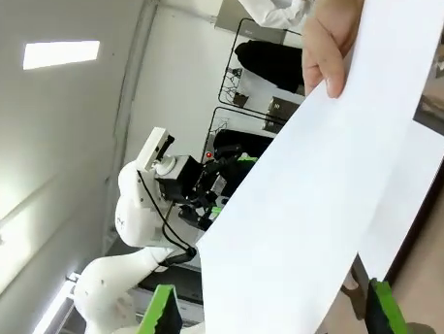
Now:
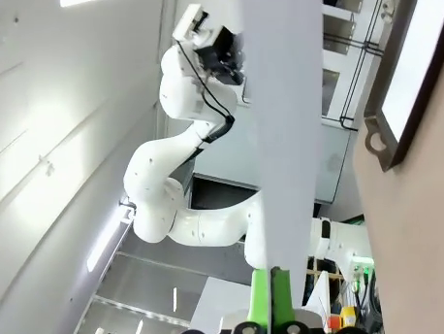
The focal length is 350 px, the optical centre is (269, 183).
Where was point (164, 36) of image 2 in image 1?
[123, 108]
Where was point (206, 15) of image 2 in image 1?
[171, 138]
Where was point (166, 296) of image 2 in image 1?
out of view
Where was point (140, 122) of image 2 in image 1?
[91, 197]
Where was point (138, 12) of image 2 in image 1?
[99, 82]
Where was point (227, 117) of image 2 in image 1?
[187, 250]
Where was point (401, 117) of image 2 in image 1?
[379, 259]
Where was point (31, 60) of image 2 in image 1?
out of view
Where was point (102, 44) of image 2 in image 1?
[60, 113]
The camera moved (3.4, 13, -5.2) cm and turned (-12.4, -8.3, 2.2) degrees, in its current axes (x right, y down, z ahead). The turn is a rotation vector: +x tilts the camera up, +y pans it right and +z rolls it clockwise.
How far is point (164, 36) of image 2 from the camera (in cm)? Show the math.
In image 1: (123, 108)
Lens distortion: too large to triangulate
Depth by eye ≈ 407.2 cm
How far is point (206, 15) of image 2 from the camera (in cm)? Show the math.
In image 1: (171, 138)
Lens distortion: too large to triangulate
Depth by eye ≈ 60.1 cm
